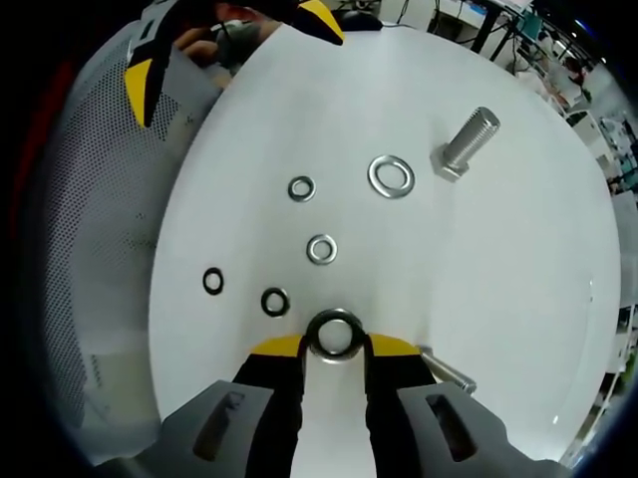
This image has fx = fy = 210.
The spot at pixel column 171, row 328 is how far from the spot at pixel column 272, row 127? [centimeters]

about 18 cm

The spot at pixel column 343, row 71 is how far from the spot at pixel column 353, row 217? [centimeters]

about 18 cm

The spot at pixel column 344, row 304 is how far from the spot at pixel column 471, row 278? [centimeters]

about 10 cm

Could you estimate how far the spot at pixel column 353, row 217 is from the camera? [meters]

about 0.14 m

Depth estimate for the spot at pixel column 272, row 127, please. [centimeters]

about 16 cm

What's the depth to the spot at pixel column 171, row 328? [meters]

about 0.12 m

